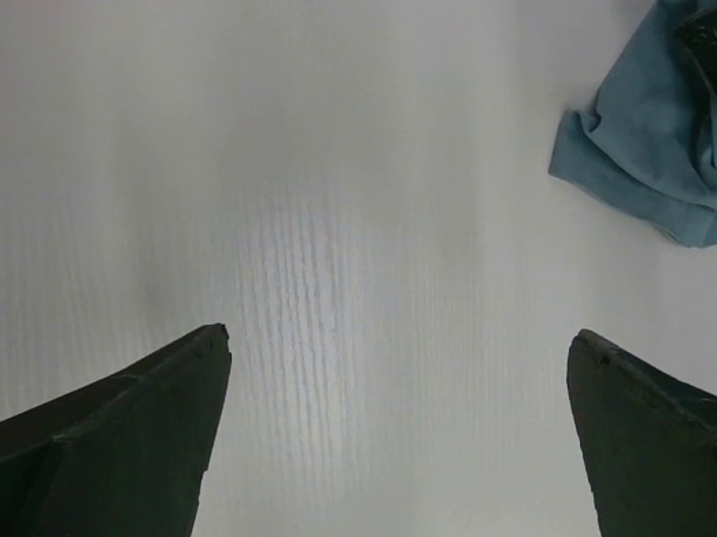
The distance from the surface at (40, 221) to the surface at (572, 29) is 28 cm.
Ranking the surface at (686, 380) and the surface at (379, 367) by depth, the farther comes out as the surface at (686, 380).
In the real scene, the surface at (688, 433) and the surface at (379, 367) are separated by 20 cm, point to point.
Taking depth into account, the surface at (501, 470) and the surface at (686, 380) are 17 cm apart.
The surface at (40, 221) lies at roughly 21 cm from the camera.
